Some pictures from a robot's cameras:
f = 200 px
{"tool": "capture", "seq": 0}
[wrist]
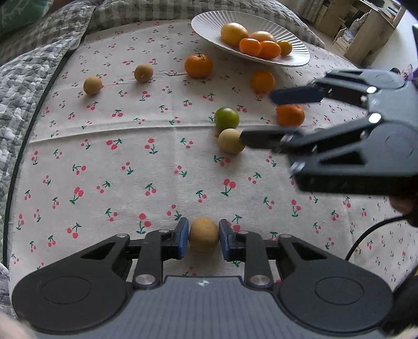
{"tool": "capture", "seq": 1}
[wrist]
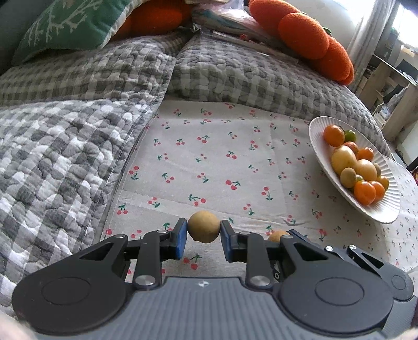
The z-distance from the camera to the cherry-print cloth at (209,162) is 237 millimetres.
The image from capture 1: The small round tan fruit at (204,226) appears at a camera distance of 144 millimetres.
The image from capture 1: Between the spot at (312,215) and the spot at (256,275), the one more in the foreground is the spot at (256,275).
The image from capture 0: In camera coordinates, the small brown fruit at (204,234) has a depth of 137 millimetres.
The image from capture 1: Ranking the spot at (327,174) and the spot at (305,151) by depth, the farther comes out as the spot at (305,151).
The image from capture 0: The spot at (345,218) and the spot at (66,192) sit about 322 millimetres from each other.
